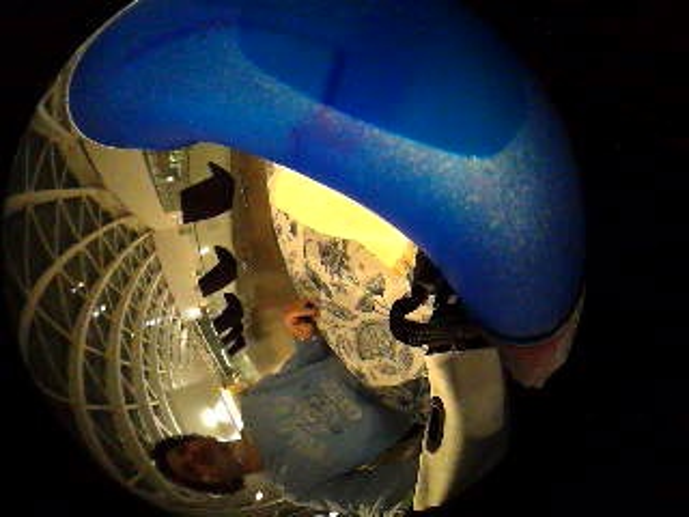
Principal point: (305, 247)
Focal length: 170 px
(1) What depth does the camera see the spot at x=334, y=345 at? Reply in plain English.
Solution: The z-distance from the camera to the spot at x=334, y=345 is 32.7 cm.
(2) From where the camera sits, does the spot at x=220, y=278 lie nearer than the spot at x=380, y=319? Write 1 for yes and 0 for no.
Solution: 0
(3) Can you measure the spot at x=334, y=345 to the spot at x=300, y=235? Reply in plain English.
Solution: The spot at x=334, y=345 and the spot at x=300, y=235 are 25.3 cm apart.
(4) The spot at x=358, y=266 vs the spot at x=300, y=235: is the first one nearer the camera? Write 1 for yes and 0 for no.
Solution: 1
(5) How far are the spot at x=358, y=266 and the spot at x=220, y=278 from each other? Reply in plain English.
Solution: The spot at x=220, y=278 lies at a distance from the spot at x=358, y=266 of about 286.6 cm.
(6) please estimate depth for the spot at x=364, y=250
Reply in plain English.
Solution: The camera's distance to the spot at x=364, y=250 comes out to 23.7 cm.
